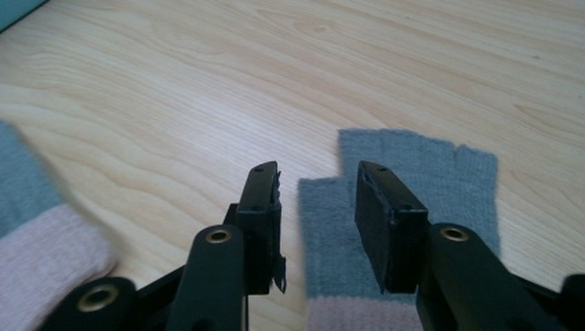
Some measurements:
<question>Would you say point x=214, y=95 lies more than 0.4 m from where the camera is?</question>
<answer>Nope</answer>
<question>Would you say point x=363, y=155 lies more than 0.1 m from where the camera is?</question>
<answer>Yep</answer>
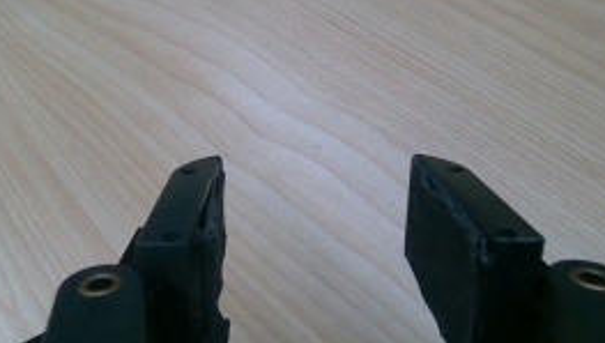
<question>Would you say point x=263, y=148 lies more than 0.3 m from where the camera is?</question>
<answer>Nope</answer>
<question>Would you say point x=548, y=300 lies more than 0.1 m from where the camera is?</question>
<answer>Nope</answer>
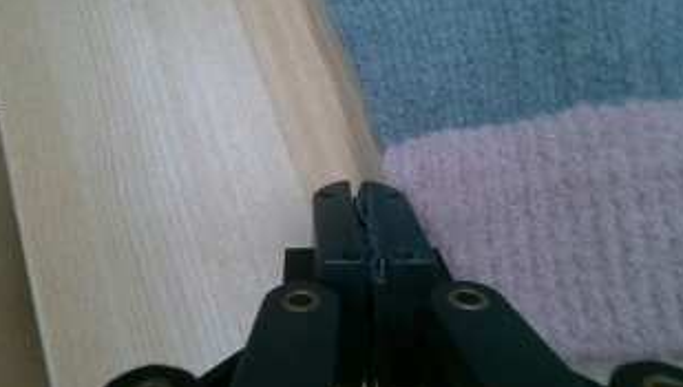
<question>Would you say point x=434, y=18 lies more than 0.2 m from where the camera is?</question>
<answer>Nope</answer>
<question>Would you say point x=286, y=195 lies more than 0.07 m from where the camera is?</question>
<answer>Yep</answer>
